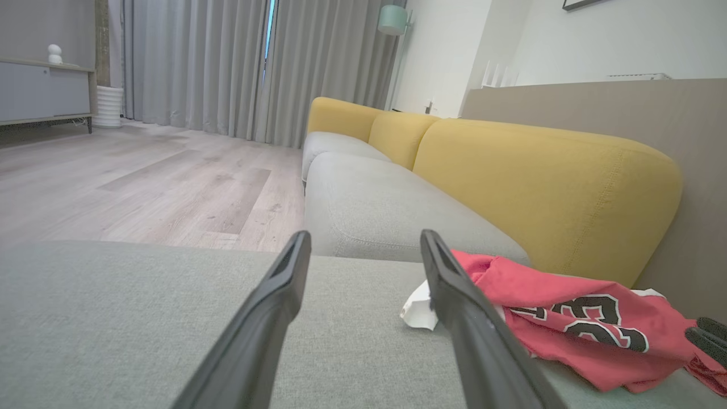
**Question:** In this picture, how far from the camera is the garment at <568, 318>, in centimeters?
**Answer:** 26.8 cm

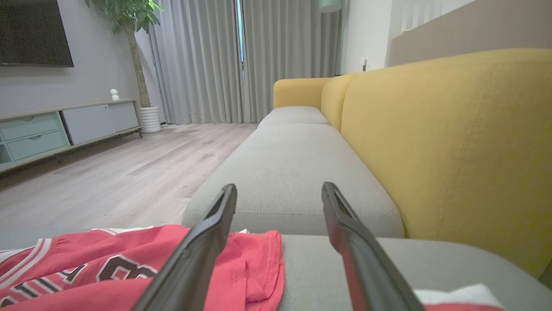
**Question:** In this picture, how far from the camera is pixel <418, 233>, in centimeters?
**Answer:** 48.7 cm

